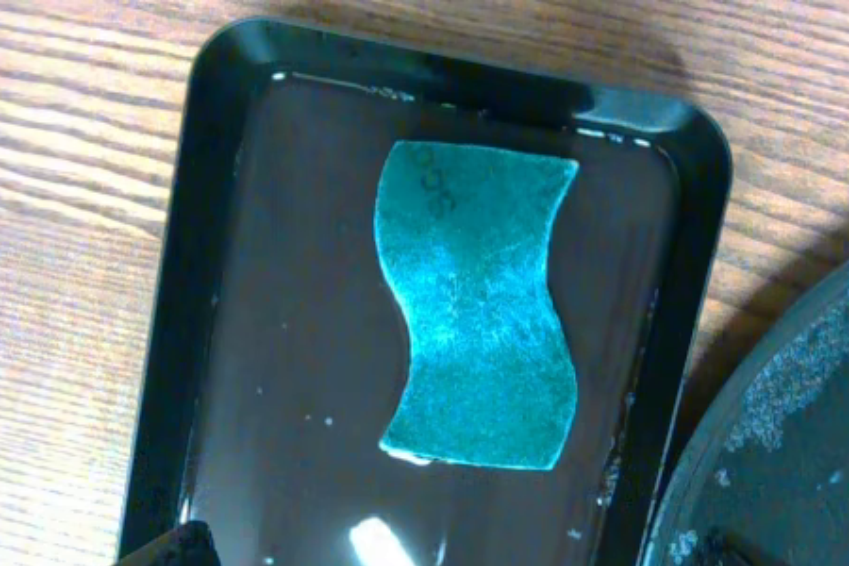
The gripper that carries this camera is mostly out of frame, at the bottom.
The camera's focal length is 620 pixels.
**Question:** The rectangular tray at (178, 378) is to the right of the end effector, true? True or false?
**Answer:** false

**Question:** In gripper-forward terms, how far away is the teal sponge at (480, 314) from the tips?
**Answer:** approx. 134 mm

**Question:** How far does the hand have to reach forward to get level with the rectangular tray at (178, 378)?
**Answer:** approx. 135 mm

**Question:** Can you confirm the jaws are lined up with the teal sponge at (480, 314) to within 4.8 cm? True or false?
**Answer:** true

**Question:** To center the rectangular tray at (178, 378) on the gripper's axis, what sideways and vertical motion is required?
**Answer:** left by 107 mm and down by 45 mm

